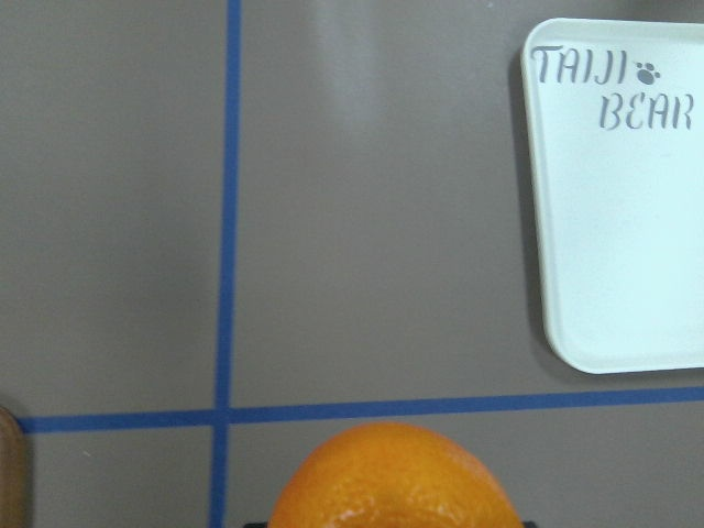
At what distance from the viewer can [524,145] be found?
0.384 metres

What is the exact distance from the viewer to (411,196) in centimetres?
36.8

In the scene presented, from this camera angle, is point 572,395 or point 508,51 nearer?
point 572,395

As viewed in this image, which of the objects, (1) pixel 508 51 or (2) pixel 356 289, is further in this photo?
(1) pixel 508 51

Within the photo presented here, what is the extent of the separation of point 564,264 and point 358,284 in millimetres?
149

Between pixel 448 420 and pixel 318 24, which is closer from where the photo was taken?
pixel 448 420

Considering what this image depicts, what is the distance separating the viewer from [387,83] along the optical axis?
38.3 cm

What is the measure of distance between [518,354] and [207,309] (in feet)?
0.700

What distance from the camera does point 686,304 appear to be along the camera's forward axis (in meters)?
0.372

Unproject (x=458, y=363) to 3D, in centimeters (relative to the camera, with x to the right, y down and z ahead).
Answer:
(7.2, 6.6, 34.8)

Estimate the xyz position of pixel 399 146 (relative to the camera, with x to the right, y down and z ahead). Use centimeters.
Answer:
(3.5, -8.8, 37.4)

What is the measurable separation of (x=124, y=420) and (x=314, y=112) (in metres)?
0.243

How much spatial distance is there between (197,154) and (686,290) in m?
0.366

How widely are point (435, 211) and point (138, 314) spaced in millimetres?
213

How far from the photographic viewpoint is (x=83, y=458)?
0.312m

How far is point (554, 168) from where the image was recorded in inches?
15.01

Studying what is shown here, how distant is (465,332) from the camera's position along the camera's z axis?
0.352 m

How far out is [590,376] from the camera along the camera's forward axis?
355 millimetres

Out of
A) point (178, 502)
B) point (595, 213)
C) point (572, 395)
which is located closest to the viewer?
point (178, 502)

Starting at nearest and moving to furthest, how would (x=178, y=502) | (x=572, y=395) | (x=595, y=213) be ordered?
(x=178, y=502) → (x=572, y=395) → (x=595, y=213)

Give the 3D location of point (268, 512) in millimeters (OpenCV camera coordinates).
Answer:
(-52, 153, 319)

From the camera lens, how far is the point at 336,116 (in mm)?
374

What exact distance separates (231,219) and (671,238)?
0.323 metres
